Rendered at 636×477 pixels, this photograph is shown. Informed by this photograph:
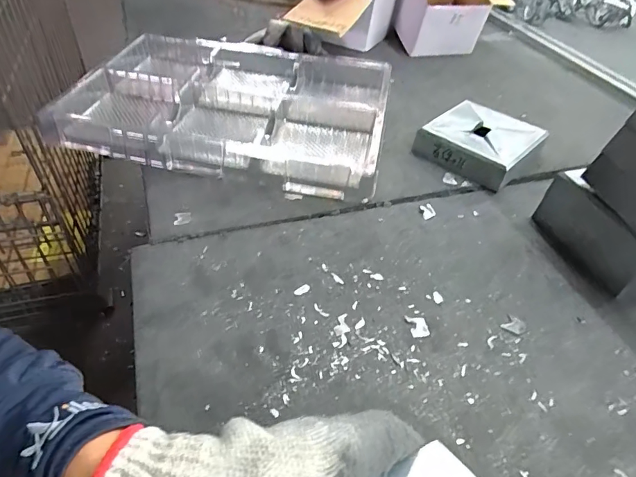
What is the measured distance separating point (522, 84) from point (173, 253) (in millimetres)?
670

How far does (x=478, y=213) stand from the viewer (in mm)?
574

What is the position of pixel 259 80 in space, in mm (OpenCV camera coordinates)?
(-107, -278, 765)

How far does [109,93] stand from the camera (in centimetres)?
66.6

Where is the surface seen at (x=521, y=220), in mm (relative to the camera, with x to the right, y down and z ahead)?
(245, -22, 570)

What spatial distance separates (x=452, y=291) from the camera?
1.562 ft

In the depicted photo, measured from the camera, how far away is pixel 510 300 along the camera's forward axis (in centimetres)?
47.3

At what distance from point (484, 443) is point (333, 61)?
2.046 feet

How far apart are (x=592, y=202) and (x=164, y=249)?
46.6 cm

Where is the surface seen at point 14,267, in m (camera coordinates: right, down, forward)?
(-0.765, 0.072, 1.022)

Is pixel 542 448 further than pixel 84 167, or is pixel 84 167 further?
pixel 84 167

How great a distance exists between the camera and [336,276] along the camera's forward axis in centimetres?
47.4

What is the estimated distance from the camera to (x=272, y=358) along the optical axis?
0.40 meters

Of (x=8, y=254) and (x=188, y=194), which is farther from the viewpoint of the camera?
(x=8, y=254)

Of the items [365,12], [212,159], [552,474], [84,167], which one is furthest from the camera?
[84,167]

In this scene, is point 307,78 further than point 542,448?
Yes

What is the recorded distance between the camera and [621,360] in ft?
1.43

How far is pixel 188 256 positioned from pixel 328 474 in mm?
327

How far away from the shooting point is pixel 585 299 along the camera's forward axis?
19.12 inches

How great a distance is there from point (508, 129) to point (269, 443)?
0.58 meters

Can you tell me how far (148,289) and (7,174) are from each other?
1.44 meters

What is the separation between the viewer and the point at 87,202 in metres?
1.34

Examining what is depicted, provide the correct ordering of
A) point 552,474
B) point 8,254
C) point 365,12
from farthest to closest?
point 8,254 → point 365,12 → point 552,474
